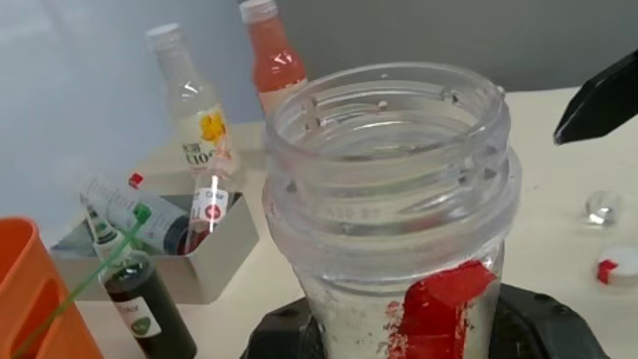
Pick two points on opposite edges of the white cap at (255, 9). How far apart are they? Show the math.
True size ≈ 4.0 cm
Edge pixels: (242, 13), (277, 4)
Apparent size = √((277 − 242)² + (13 − 4)²) = 36 px
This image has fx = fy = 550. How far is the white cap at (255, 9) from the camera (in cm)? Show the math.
Depth = focal length × true size ÷ apparent size = 550 × 4.0 ÷ 36 = 61.1 cm
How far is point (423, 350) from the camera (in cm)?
8.1
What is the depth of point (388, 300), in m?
0.076
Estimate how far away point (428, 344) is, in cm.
8.0
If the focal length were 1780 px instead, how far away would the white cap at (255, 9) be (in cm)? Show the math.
Depth = focal length × true size ÷ apparent size = 1780 × 4.0 ÷ 36 = 197.8 cm
